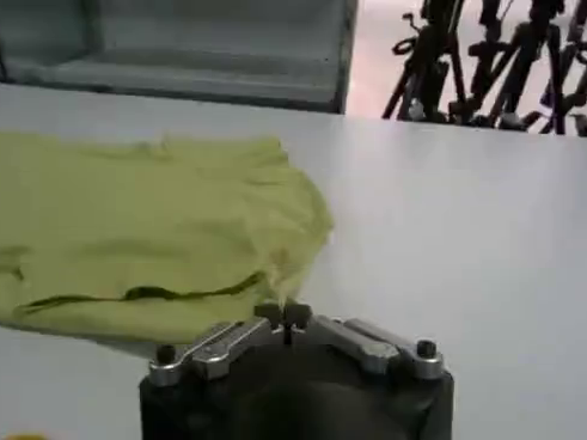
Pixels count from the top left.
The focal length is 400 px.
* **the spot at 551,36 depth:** 1089 mm
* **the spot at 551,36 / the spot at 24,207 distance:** 1283 mm
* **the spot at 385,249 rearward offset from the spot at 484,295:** 44 mm
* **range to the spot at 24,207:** 347 mm
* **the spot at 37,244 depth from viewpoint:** 297 mm
